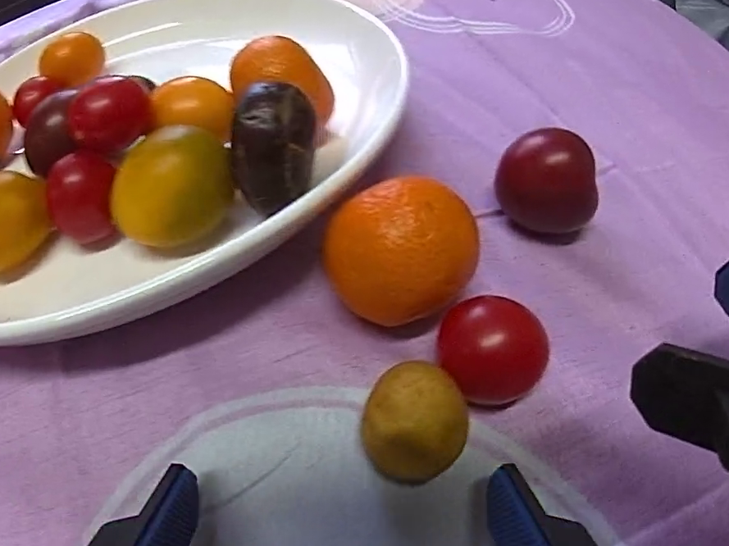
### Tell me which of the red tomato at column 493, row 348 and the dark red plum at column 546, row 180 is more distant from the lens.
the dark red plum

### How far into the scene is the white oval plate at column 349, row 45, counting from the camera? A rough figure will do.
21 centimetres

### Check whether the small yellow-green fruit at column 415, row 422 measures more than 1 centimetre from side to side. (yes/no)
yes

